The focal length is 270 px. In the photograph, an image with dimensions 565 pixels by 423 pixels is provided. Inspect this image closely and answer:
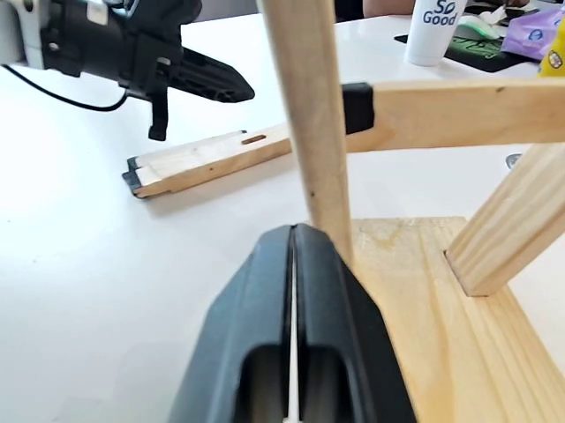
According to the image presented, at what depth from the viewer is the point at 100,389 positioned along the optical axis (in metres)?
0.156

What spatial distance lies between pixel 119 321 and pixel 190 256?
0.063 metres

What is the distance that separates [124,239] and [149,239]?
0.021 meters

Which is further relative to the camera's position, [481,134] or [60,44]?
[60,44]

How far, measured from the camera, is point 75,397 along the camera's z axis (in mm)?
153

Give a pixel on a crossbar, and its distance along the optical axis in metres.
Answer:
[460, 110], 0.106 metres

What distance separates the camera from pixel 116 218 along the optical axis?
0.239m

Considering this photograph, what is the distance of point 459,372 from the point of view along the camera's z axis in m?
0.160

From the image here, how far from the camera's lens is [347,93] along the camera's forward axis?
102 millimetres

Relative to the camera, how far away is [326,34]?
72 millimetres

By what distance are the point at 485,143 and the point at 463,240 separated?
103 mm

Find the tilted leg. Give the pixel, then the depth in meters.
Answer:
[309,115], 0.087 meters

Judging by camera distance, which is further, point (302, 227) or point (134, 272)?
point (134, 272)

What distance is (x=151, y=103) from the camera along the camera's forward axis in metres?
0.243

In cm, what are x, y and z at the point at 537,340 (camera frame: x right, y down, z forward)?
(16.3, 7.7, 17.3)

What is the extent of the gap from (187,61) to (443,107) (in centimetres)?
21.5

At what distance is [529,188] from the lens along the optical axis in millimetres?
144

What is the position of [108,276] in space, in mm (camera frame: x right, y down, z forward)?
(-135, 40, 202)
